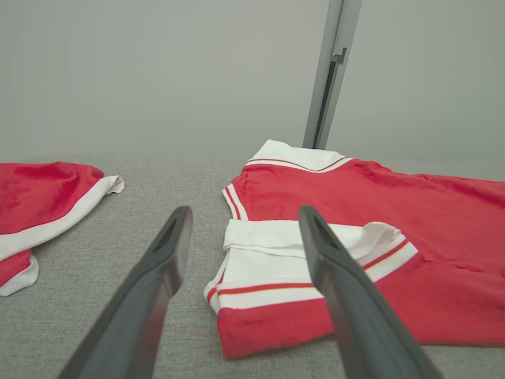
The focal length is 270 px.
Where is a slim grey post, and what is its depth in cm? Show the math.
Location: (337, 41)
Opposite edges: (318, 63), (345, 69)
Size in the image = √((345 − 318)² + (69 − 63)²) = 28 px
Real size ≈ 6.5 cm
Depth = focal length × real size ÷ size in the image = 270 × 6.5 ÷ 28 = 62.7 cm
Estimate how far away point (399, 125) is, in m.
0.716
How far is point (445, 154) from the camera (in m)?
0.766
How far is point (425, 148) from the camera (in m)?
0.756
